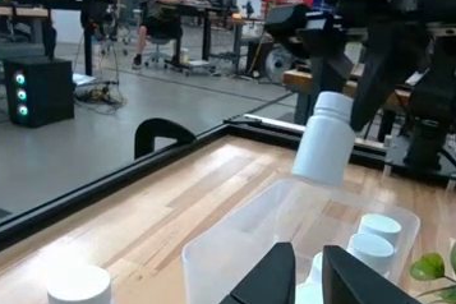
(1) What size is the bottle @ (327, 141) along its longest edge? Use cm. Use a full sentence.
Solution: From one end to the other, the bottle @ (327, 141) is roughly 6.9 cm.
